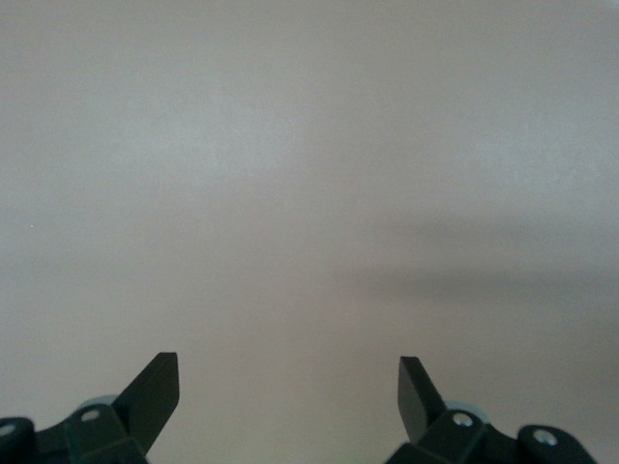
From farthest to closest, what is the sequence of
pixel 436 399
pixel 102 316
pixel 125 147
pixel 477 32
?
pixel 102 316
pixel 125 147
pixel 477 32
pixel 436 399

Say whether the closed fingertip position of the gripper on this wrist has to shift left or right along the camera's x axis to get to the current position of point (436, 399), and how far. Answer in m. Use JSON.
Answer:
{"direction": "right", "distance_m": 0.050}

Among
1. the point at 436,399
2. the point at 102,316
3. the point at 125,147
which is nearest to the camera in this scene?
the point at 436,399

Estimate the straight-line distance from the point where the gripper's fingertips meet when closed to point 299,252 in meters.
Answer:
0.453

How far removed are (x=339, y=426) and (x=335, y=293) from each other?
9.48 inches

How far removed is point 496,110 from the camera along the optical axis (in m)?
0.573

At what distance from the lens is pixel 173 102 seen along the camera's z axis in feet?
1.939

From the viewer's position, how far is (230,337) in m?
0.640

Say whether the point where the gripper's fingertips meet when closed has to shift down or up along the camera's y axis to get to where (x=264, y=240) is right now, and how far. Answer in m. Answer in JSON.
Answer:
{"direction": "up", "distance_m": 0.056}

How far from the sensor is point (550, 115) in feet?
1.870

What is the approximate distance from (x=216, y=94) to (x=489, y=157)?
44.0 cm

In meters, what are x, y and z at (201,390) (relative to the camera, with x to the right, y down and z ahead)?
(-0.195, 0.271, 0.656)

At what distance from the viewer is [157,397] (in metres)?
0.130

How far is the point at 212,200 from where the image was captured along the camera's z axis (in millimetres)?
610

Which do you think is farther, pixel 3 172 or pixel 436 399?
pixel 3 172

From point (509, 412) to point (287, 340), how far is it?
15.61 inches

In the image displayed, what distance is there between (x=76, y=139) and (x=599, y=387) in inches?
37.52

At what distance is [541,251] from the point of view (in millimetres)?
598

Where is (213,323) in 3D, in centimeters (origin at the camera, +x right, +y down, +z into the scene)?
(-16.9, 14.9, 63.8)

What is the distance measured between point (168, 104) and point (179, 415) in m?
0.534

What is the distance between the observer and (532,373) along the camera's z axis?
2.042ft

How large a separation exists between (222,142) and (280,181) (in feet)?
0.364

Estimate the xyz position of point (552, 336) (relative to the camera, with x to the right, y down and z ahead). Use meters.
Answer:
(0.397, 0.166, 0.613)

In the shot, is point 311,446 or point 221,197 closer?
point 221,197

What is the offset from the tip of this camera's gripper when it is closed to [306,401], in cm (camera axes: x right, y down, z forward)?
(-0.1, 22.5, 48.5)

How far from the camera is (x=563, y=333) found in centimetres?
61.2
